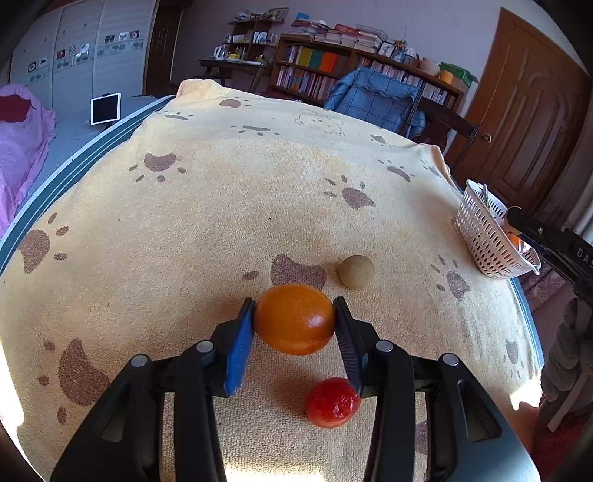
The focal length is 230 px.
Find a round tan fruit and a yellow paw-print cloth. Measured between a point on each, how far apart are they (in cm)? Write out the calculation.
Round tan fruit: pixel (357, 272), depth ≈ 16.3 cm
Yellow paw-print cloth: pixel (222, 207), depth ≈ 19.4 cm
Gap in the image plane ≈ 12.2 cm
Depth gap = 19.4 − 16.3 = 3.1 cm
Total distance = √(gap in the image plane² + depth gap²) = √(12.2² + 3.1²) = 12.6 cm
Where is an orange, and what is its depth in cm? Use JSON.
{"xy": [295, 319], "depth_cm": 9.9}
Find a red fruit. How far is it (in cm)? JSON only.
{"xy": [332, 402], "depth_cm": 8.9}
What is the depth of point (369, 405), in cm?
11.0
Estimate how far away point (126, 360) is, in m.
0.090
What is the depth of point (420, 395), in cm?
11.9
